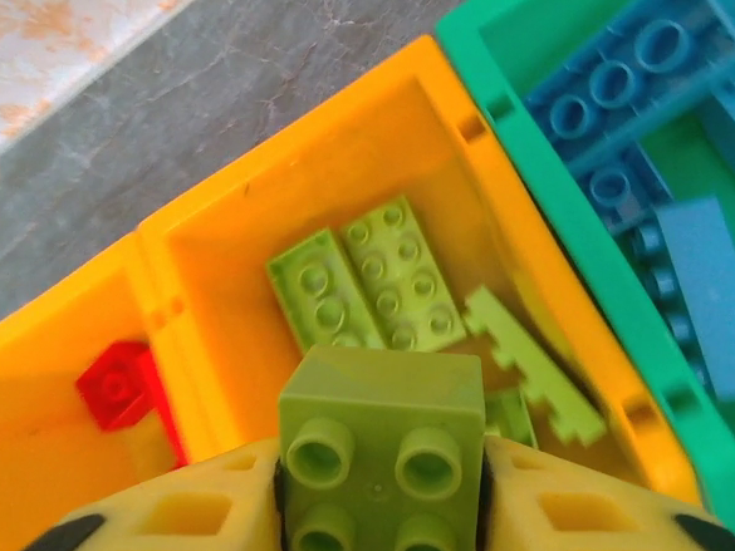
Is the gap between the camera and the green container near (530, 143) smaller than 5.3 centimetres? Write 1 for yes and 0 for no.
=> 0
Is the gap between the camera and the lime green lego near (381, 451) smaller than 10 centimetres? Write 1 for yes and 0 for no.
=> 1
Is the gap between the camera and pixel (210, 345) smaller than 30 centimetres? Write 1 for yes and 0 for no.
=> 1
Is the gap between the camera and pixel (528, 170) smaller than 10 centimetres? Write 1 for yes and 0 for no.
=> 0
